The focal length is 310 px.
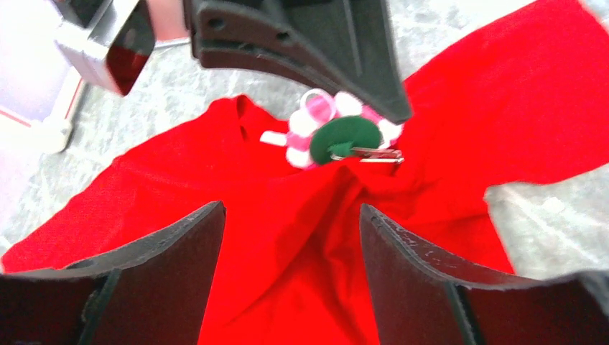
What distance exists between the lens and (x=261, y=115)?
0.331m

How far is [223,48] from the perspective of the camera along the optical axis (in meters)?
0.162

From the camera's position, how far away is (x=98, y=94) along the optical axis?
485mm

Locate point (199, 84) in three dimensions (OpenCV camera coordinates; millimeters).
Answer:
(-137, -118, 406)

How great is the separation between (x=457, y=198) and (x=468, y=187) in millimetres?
12

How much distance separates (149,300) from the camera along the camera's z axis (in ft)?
0.263

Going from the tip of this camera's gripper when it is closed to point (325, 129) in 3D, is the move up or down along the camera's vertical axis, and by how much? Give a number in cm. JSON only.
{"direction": "up", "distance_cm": 4.2}

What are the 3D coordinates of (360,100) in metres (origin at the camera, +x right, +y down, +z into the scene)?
(0.031, -0.041, 0.170)

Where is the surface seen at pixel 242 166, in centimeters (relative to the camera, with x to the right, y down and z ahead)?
(-6.2, -0.8, 31.3)

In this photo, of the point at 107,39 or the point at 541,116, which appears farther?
the point at 541,116

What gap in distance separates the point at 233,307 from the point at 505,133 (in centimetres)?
26.1

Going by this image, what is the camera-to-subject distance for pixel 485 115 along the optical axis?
0.250 meters

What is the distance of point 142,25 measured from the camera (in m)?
0.159

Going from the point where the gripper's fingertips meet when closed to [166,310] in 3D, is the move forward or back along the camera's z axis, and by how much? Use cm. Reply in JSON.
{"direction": "back", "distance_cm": 5.9}

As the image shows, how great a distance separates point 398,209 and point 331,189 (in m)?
0.057

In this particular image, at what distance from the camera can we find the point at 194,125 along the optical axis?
359 millimetres

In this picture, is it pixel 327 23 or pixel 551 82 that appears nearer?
pixel 327 23

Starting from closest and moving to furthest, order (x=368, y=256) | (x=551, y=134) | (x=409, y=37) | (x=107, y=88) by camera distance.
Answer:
(x=368, y=256)
(x=107, y=88)
(x=551, y=134)
(x=409, y=37)

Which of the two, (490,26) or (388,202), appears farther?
(490,26)

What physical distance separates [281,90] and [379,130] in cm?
19.8

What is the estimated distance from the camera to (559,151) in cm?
22.2

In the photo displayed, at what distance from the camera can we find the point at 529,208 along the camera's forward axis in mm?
218

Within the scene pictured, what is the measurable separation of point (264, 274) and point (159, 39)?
0.191m

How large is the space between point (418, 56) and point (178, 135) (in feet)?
0.906

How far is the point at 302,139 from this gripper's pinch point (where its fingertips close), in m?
0.044

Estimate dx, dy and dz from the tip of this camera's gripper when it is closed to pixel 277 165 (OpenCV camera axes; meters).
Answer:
(-0.019, -0.026, 0.148)

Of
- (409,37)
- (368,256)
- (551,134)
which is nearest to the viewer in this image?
(368,256)
